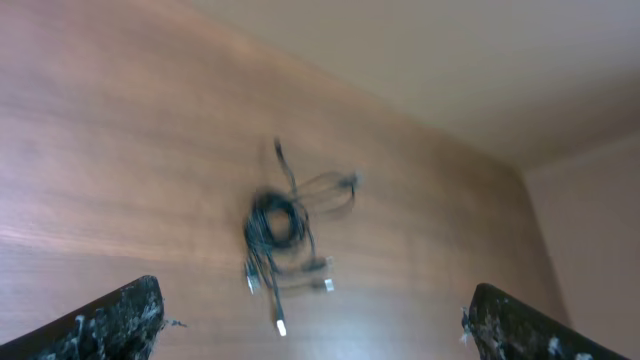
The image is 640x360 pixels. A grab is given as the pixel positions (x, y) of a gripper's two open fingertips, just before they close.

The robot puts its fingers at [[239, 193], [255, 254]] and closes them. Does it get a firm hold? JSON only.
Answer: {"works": false, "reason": "slips"}

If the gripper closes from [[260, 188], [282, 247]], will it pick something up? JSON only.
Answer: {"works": true}

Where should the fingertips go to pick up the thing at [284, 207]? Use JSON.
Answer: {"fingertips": [[263, 188], [283, 245]]}

